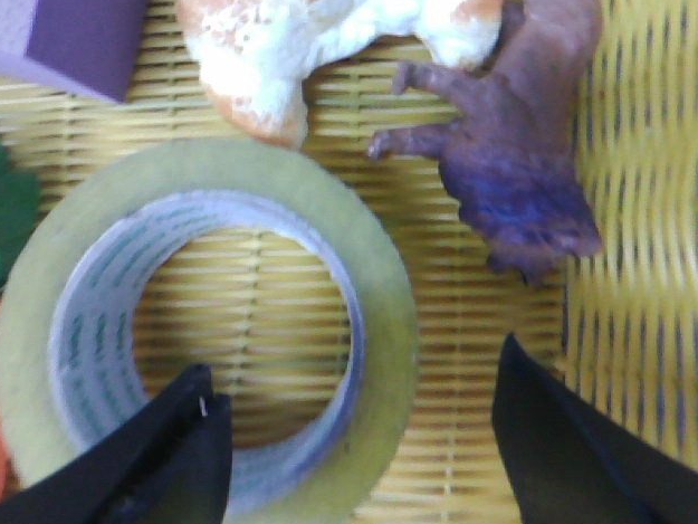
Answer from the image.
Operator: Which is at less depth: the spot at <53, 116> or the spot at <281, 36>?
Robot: The spot at <281, 36>
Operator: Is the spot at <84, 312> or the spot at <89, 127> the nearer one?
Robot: The spot at <84, 312>
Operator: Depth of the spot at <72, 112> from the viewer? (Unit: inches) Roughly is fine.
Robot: Around 8 inches
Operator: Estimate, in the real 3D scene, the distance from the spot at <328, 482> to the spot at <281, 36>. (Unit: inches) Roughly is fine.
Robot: Around 5 inches
